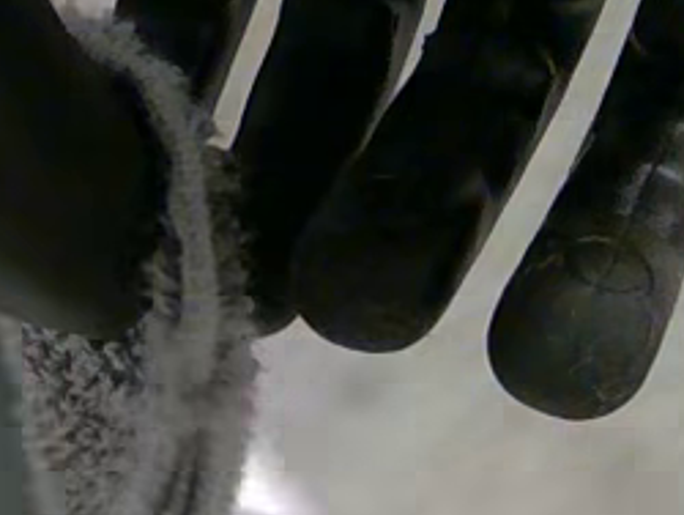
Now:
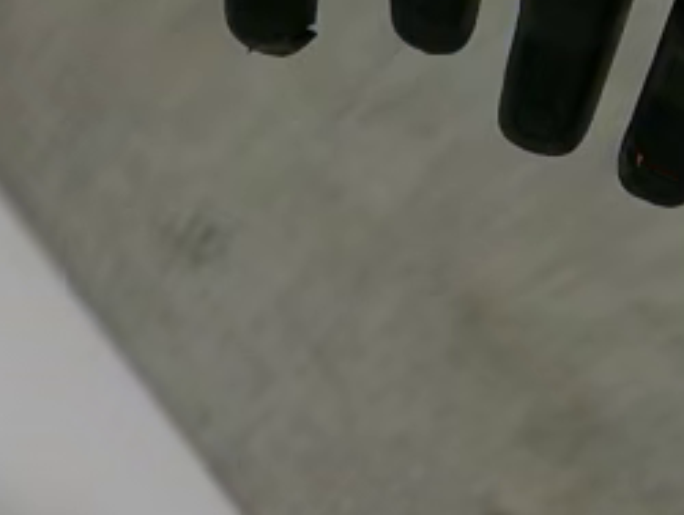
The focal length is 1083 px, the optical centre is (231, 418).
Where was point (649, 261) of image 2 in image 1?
out of view
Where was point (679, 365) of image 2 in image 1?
out of view
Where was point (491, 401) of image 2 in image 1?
out of view
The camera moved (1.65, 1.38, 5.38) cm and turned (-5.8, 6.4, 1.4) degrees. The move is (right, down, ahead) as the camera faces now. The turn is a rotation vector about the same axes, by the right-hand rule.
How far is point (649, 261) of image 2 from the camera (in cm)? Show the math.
Match in image 1: out of view, so can't triangulate
Depth by eye ≈ 49.0 cm
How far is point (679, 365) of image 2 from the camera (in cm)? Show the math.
Match in image 1: out of view, so can't triangulate
Depth by eye ≈ 49.5 cm
